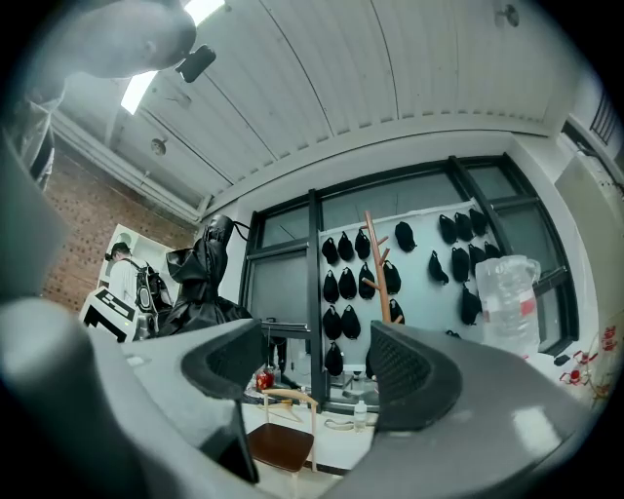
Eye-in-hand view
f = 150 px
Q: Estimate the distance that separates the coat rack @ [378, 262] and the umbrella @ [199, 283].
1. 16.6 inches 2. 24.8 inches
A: 2. 24.8 inches
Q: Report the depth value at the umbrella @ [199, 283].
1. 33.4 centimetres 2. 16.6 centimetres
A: 2. 16.6 centimetres
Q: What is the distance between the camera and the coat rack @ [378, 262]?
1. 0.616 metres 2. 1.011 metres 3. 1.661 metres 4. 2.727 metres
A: 1. 0.616 metres
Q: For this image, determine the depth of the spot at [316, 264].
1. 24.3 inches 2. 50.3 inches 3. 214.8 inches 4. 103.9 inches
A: 2. 50.3 inches
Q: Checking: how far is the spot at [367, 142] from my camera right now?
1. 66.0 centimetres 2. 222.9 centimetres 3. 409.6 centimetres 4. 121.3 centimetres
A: 4. 121.3 centimetres
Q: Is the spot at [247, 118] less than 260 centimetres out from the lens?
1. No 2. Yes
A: 2. Yes
